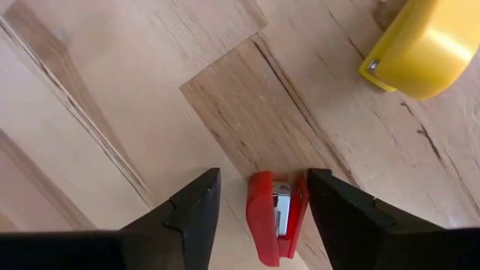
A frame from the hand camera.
A bar sliding in from the left side of the image would reach which one last, the yellow stapler at (420, 48) or the small red stapler at (277, 216)? Answer in JSON.
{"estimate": "the yellow stapler"}
If the small red stapler at (277, 216) should be pushed away from the yellow stapler at (420, 48), do the fingers go on its right or left side in the camera image? Answer in JSON.
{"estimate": "right"}
Trimming the picture strip by strip from its top, does the yellow stapler at (420, 48) survive longer than the small red stapler at (277, 216)? Answer in JSON.
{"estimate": "no"}
